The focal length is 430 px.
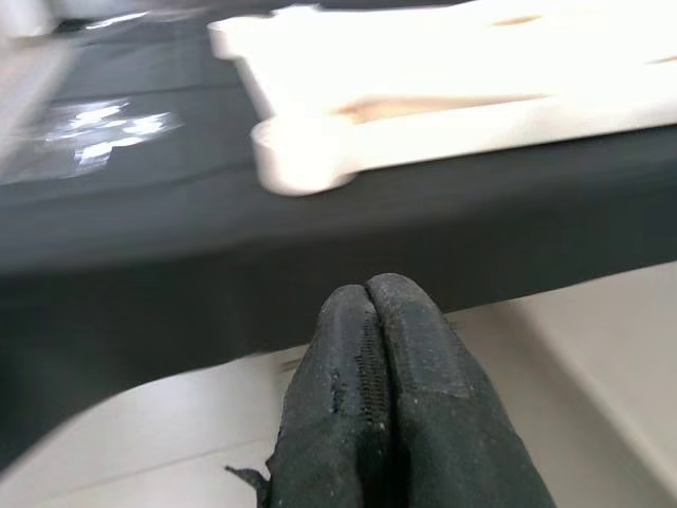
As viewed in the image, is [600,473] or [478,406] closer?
[478,406]

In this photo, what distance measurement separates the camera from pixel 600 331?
2.801ft

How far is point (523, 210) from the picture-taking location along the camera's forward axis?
0.269 meters

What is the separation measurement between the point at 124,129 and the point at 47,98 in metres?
0.122

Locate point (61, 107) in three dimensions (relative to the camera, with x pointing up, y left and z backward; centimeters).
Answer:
(13.3, 25.5, -39.0)

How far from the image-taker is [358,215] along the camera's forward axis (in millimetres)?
253

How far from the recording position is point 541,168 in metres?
0.281

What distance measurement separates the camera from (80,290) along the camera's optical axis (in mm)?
231

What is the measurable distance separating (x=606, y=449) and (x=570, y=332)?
0.758 ft

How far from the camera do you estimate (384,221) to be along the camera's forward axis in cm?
25.2

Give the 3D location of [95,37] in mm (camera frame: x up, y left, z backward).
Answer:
(295, 336, -585)

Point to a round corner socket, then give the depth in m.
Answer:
(291,159), 0.266 m

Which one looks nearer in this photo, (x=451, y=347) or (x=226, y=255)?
(x=451, y=347)

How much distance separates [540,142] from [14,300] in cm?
33.2

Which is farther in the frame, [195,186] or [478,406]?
[195,186]

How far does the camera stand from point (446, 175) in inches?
10.97

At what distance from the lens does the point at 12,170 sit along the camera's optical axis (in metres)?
0.301

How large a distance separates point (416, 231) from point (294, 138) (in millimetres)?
95
